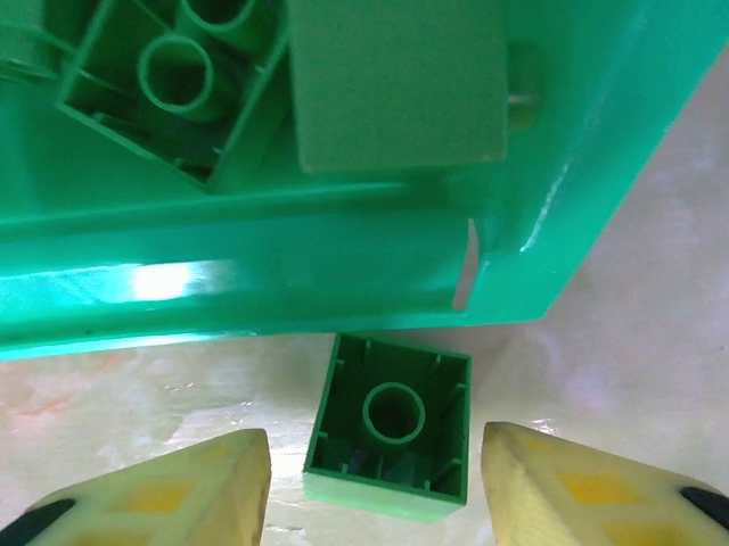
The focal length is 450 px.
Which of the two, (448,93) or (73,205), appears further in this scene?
(73,205)

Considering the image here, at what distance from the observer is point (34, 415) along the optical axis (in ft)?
0.39

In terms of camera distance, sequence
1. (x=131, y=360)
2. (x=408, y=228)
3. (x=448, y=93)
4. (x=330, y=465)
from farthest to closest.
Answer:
(x=131, y=360) → (x=330, y=465) → (x=408, y=228) → (x=448, y=93)

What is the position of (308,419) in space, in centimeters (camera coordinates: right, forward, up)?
(-1.5, 11.5, -3.8)

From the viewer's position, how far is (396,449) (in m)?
0.09

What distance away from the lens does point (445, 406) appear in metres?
0.10

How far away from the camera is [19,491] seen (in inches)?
4.79

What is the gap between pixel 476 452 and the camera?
0.11m

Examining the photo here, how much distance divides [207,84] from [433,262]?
50 millimetres

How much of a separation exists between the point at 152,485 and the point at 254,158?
63 mm

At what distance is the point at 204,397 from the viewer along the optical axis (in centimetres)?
11.5

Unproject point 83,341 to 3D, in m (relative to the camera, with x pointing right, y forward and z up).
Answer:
(-0.050, 0.077, -0.012)

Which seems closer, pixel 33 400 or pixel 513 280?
pixel 513 280

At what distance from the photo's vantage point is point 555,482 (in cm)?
6.6

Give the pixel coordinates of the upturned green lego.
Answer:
(392,422)

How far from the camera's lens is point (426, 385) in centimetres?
10.2

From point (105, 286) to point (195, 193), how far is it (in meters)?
0.04

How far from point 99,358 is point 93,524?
0.07m
